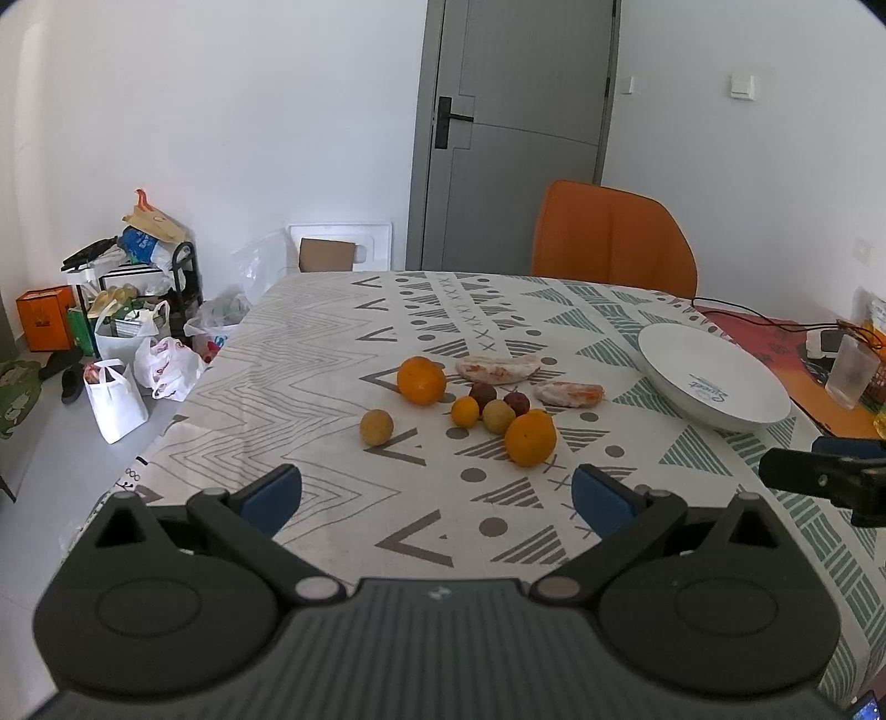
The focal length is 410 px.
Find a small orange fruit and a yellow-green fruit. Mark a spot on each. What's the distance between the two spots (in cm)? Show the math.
Small orange fruit: at (530, 438), depth ≈ 28.6 cm
Yellow-green fruit: at (376, 426), depth ≈ 29.5 cm
Gap across the image ≈ 11.1 cm
Depth gap = 29.5 − 28.6 = 0.9 cm
Distance = √(gap across the image² + depth gap²) = √(11.1² + 0.9²) = 11.1 cm
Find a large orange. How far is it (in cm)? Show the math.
Location: (420, 378)
Edge pixels: (400, 367), (442, 395)
Apparent size = √((442 − 400)² + (395 − 367)²) = 50 px
Actual size ≈ 4.2 cm
Distance = focal length × actual size / apparent size = 410 × 4.2 / 50 = 34.4 cm
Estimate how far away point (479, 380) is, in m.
0.378
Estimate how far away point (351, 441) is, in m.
0.300
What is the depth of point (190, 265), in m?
1.570
